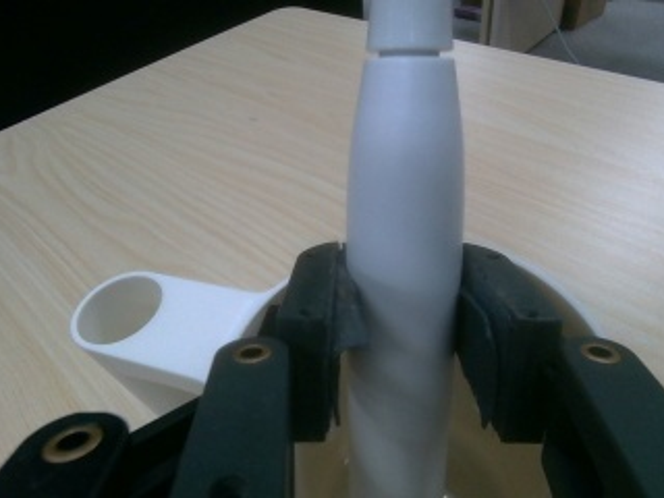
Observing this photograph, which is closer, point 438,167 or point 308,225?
point 438,167

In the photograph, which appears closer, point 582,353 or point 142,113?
point 582,353

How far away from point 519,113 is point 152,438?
0.32m

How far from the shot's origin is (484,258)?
0.09 meters

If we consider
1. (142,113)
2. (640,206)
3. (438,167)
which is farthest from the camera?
(142,113)

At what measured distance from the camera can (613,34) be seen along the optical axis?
163.9 cm

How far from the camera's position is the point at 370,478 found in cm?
9.5

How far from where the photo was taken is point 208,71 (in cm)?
43.4

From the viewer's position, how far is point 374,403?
3.55 inches

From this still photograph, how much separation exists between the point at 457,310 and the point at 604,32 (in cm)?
206.3

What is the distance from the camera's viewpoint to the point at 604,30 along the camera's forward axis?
1.68m

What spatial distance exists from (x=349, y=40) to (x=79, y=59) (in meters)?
0.29

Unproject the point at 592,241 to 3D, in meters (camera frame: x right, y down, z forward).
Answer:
(0.135, -0.004, 0.226)

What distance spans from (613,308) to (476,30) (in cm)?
185.0

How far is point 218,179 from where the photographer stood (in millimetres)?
308

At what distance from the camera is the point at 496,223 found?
245 millimetres

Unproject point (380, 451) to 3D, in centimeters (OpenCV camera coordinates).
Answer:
(1.0, 4.2, 9.2)

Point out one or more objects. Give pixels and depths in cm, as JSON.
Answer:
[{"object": "toothbrush", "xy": [405, 208], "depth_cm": 8.0}, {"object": "holder", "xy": [140, 320], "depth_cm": 11.0}]
